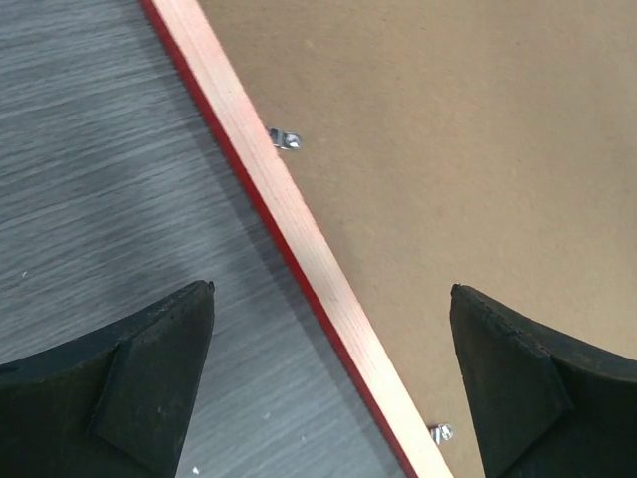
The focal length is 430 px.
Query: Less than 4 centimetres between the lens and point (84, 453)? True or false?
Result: false
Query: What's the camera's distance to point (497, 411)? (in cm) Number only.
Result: 10.4
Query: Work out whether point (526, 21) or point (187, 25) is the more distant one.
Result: point (526, 21)
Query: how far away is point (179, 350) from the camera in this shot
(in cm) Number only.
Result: 11.9
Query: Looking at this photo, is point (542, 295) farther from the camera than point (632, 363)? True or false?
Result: true
